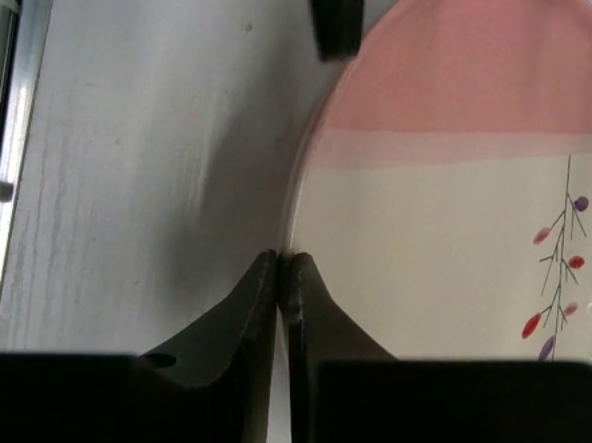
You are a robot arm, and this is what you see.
Between point (165, 348) and point (64, 347), how much farther out is the latter? (in millimetres) No need to be exact. Answer: About 111 millimeters
Tell me the distance from the camera to point (278, 206). (in millimetres) No need to be exact. Answer: About 212 millimeters
how far away is point (64, 347) from point (213, 360)
(in millimetres) No need to be exact. Answer: About 142 millimeters
